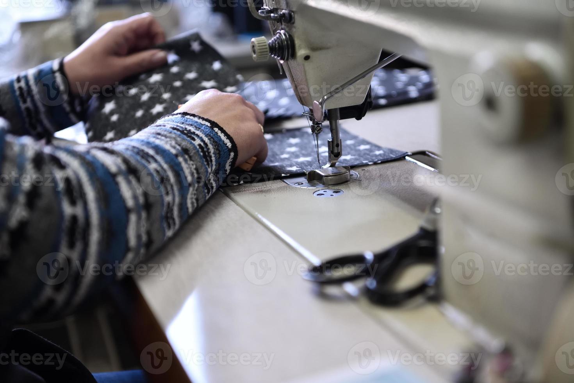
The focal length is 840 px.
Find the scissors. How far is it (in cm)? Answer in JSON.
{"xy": [388, 266], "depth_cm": 77.4}
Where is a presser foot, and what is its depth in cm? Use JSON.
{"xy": [330, 175], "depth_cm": 98.7}
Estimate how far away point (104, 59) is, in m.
1.200
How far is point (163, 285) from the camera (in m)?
0.813
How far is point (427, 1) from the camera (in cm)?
75.0
